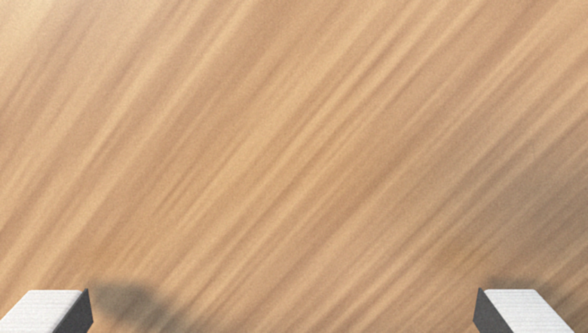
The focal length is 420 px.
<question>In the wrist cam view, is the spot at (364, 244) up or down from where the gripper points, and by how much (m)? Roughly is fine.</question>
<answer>Up by 0.01 m</answer>
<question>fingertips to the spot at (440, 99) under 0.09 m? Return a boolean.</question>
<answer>True</answer>
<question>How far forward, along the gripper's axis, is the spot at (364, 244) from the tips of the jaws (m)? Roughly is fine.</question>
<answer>0.01 m</answer>
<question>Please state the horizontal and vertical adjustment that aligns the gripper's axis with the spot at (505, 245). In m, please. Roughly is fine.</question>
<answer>Right by 0.05 m and up by 0.01 m</answer>
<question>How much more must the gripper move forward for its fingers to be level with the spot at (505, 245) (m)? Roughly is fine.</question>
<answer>0.01 m</answer>
